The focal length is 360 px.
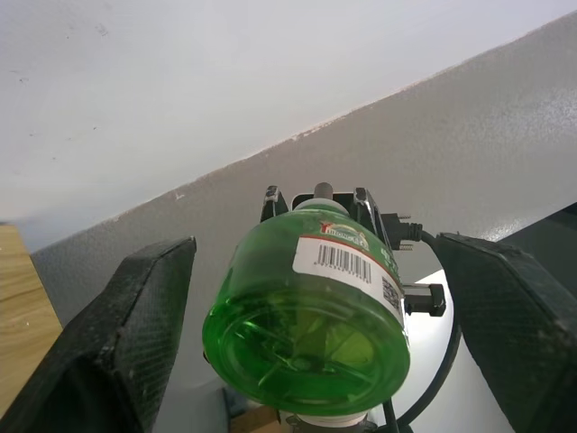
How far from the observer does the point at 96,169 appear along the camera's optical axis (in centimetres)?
41.4

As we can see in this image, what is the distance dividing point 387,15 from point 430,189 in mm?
424

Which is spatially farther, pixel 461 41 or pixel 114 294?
pixel 461 41

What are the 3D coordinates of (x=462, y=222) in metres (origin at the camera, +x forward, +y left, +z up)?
(0.756, -0.374, -0.016)

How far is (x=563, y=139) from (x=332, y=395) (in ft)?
2.976

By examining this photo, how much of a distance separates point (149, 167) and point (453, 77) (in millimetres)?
594

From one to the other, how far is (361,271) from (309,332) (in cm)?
1.9

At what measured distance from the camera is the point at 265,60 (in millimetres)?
359

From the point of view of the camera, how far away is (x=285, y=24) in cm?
31.2

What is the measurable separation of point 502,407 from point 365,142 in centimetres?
65.7

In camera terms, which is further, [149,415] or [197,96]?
[197,96]

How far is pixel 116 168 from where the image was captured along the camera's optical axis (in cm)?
44.0

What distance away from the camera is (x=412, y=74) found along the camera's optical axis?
2.107 ft

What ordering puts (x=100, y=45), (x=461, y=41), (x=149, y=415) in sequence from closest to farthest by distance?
1. (x=149, y=415)
2. (x=100, y=45)
3. (x=461, y=41)

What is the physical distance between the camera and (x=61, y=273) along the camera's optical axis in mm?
671

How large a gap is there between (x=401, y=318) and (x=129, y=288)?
6.0 cm

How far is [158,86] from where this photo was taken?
0.308 m

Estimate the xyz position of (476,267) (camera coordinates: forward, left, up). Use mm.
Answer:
(82, -44, -12)

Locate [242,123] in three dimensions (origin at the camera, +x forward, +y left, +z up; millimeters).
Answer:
(505, 62, 129)

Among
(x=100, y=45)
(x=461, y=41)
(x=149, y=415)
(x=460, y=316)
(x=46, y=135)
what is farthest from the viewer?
(x=461, y=41)

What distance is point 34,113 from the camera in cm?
26.2

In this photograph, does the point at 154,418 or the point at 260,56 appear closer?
the point at 154,418

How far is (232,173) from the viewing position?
676 mm
